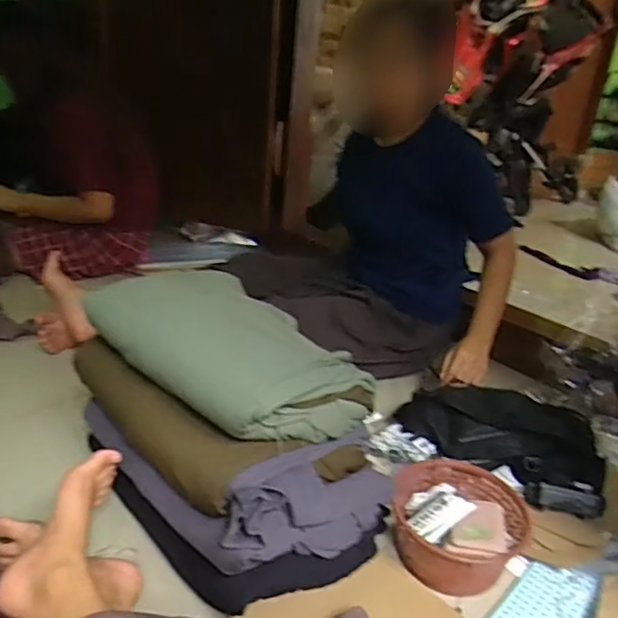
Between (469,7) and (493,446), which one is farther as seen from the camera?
(469,7)

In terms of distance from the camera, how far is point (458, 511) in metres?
0.806

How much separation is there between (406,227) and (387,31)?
0.355 meters

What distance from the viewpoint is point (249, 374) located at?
67.7 centimetres

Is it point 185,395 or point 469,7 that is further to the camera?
point 469,7

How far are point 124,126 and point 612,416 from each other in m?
1.401

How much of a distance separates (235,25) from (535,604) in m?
1.470

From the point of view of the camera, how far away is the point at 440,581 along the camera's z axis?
0.752 m

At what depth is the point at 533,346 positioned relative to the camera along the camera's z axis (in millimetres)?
1216

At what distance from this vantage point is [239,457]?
669mm

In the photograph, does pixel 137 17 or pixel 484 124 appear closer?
pixel 137 17

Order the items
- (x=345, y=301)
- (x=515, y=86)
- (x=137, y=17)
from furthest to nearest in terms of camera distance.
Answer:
(x=515, y=86), (x=137, y=17), (x=345, y=301)

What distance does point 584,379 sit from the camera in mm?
1157

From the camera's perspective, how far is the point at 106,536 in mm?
812

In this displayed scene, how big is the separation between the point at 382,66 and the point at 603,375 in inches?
28.14

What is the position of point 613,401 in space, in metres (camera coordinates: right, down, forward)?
(0.575, 0.174, 1.109)

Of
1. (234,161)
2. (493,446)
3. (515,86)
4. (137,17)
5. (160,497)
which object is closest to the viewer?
(160,497)

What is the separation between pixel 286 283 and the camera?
1262 millimetres

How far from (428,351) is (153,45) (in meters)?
1.093

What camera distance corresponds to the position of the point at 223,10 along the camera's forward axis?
1.538 metres

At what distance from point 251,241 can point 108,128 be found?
1.776 ft

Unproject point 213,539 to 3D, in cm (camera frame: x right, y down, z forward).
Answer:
(-10.7, 25.8, 65.9)

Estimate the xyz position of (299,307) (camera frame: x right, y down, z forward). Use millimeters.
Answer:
(-21, -3, 1256)
